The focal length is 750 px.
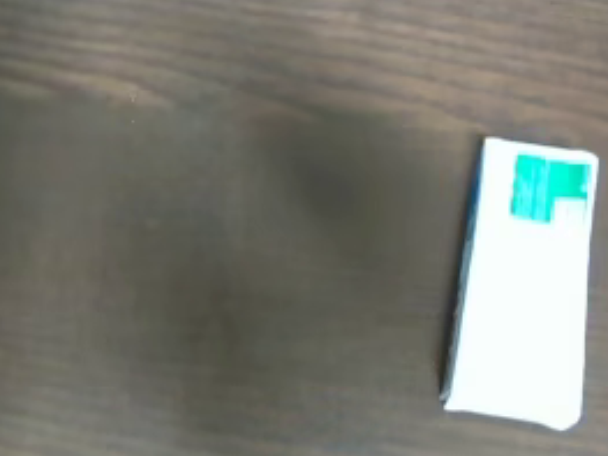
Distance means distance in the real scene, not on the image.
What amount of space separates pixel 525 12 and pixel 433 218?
136 millimetres

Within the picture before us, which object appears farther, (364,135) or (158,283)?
(364,135)

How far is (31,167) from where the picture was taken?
0.351 m

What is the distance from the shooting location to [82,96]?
368mm

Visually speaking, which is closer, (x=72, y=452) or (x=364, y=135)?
(x=72, y=452)

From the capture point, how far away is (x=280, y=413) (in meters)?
0.320

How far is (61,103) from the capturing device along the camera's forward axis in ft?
1.199

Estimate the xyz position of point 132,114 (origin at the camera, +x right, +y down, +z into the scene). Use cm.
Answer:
(-8.5, -5.6, 36.7)

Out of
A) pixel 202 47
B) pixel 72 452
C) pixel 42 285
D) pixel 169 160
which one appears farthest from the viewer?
pixel 202 47

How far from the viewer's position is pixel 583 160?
0.342m

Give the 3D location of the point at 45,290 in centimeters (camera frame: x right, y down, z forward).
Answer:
(-11.6, 2.8, 32.9)

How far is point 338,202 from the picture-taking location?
0.358m

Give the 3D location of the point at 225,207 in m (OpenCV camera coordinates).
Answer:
(-0.038, -0.010, 0.352)

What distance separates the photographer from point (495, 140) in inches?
13.85

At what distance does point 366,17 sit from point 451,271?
14.5 centimetres

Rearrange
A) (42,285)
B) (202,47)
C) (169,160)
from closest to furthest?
1. (42,285)
2. (169,160)
3. (202,47)

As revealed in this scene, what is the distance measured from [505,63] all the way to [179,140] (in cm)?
17.4

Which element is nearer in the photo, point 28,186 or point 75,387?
point 75,387

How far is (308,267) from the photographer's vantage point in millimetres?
345

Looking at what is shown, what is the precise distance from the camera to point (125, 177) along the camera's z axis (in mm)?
353

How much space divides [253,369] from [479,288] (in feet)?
0.335

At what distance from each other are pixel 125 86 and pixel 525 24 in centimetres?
21.4

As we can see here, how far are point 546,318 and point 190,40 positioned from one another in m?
0.219
